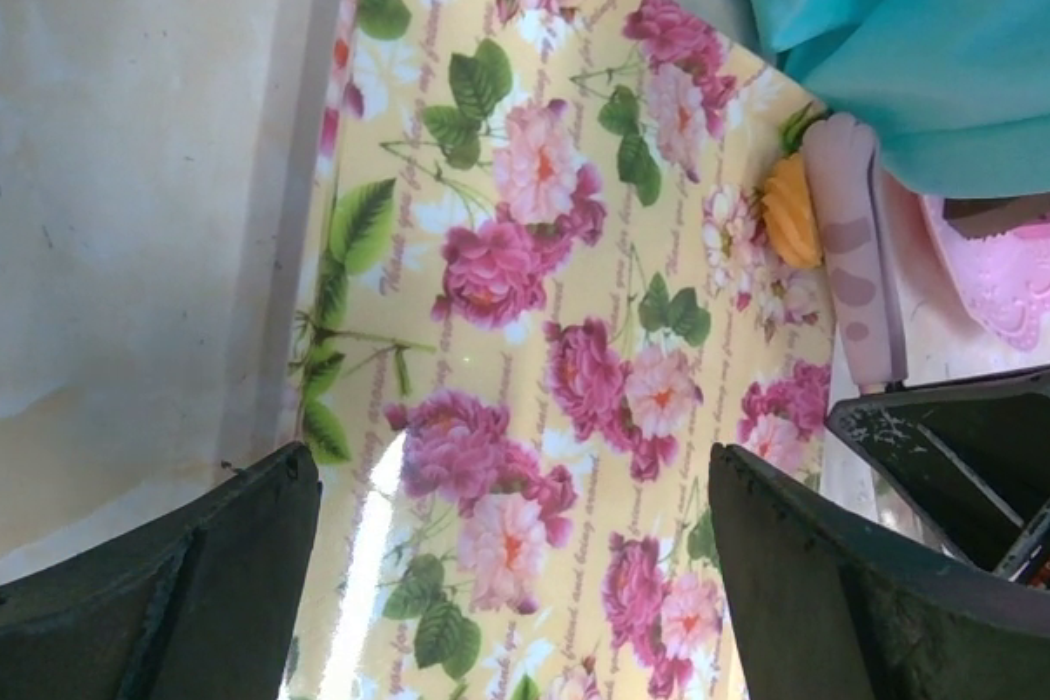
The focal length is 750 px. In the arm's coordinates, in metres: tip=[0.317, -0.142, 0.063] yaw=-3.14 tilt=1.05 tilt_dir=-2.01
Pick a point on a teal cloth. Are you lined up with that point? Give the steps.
Teal cloth: at (1029, 65)
Going straight down, the gripper lands at: (397, 448)
Error right in the picture ≈ 0.127 m
Error up in the picture ≈ 0.099 m
Picture right, in the arm's axes = (cos(yaw), sin(yaw)) = (cos(-3.14), sin(-3.14)) = (-1.000, -0.002)
Picture up, in the arm's axes = (-sin(yaw), cos(yaw)) = (0.002, -1.000)
Move = error right × picture right + error up × picture up = 0.127 × (-1.000, -0.002) + 0.099 × (0.002, -1.000) = (-0.127, -0.099) m
Target = tip + move = (0.317, -0.142) + (-0.127, -0.099) = (0.190, -0.241) m
Distance to move = √((-0.127)² + (-0.099)²) = 0.161 m
Lined up (within 0.02 m)? 0.161 ≥ 0.02, so no
